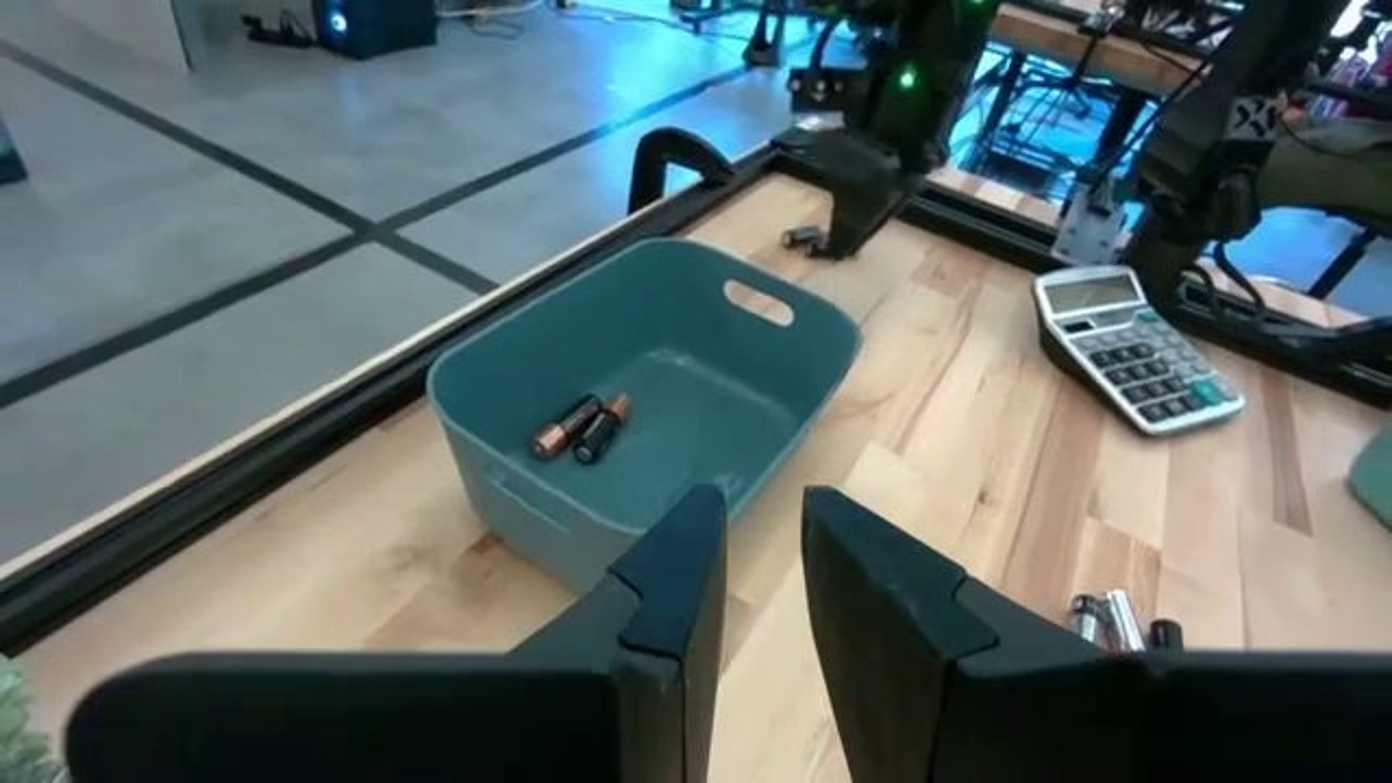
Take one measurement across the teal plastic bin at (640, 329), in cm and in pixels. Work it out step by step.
Actual size ≈ 21.8 cm
Opposite edges: (471, 498), (829, 305)
Size in pixels = √((829 − 471)² + (498 − 305)²) = 407 px
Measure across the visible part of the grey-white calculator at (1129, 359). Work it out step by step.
Actual size ≈ 15.1 cm
Opposite edges: (1053, 273), (1190, 427)
Size in pixels = √((1190 − 1053)² + (427 − 273)²) = 206 px
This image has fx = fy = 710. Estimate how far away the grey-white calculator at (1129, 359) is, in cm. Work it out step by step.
Distance = focal length × actual size ÷ size in pixels = 710 × 15.1 ÷ 206 = 52.0 cm
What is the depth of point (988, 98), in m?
2.841
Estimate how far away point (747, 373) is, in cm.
44.5
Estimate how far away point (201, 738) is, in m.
0.036
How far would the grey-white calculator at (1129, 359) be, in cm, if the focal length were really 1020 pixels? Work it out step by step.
Distance = focal length × actual size ÷ size in pixels = 1020 × 15.1 ÷ 206 = 74.8 cm
